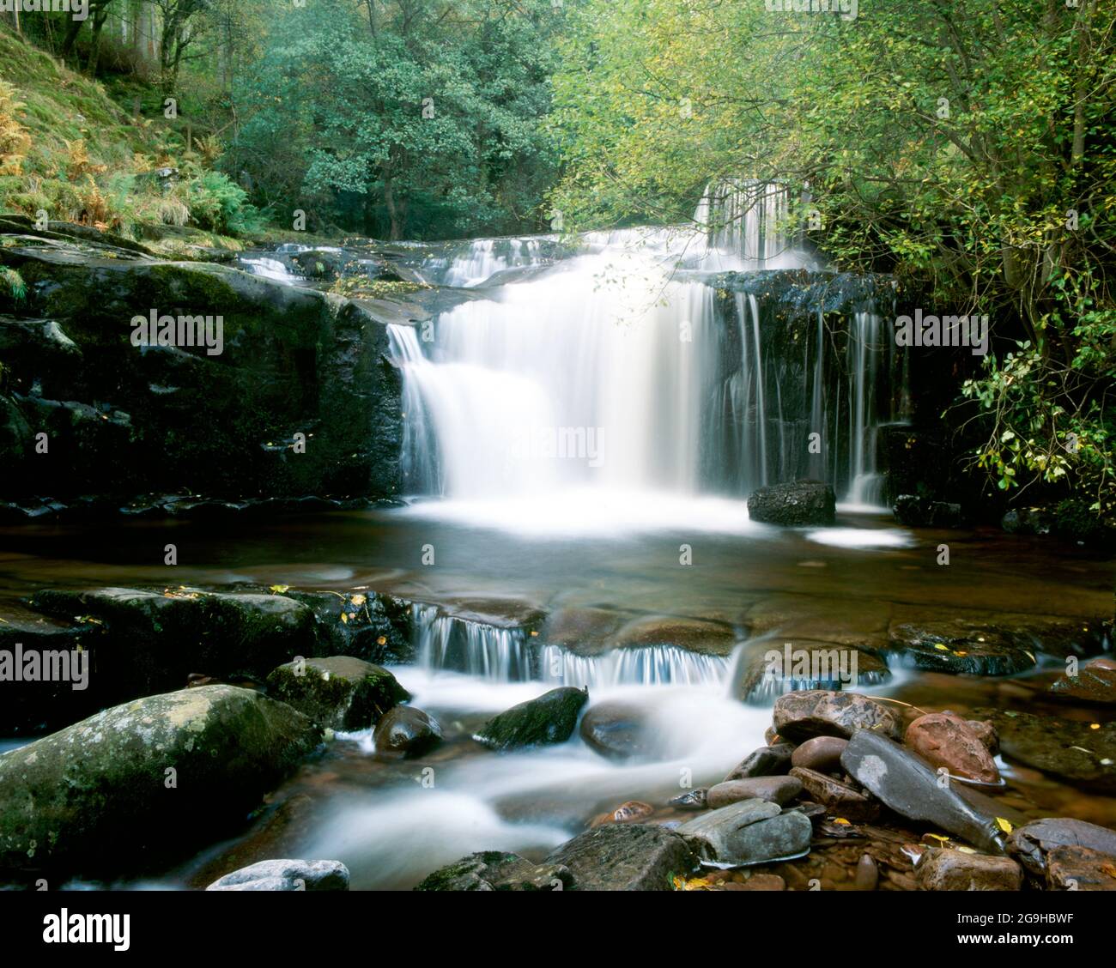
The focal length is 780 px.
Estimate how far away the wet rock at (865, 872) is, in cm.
366.2
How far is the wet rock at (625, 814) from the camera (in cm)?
455.5
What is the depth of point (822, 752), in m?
4.65
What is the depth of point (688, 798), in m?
4.62
